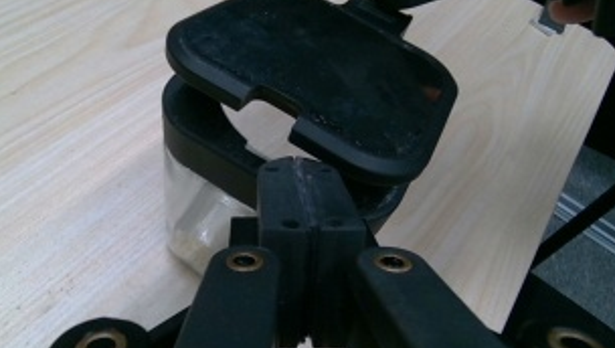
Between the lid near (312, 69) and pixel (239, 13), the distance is 3 cm.
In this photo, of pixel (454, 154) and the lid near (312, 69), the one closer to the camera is the lid near (312, 69).
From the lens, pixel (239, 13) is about 14 cm away.
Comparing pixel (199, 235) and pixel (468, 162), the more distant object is pixel (468, 162).
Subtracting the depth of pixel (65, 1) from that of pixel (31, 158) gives -7 cm.
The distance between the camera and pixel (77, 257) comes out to 17 cm.
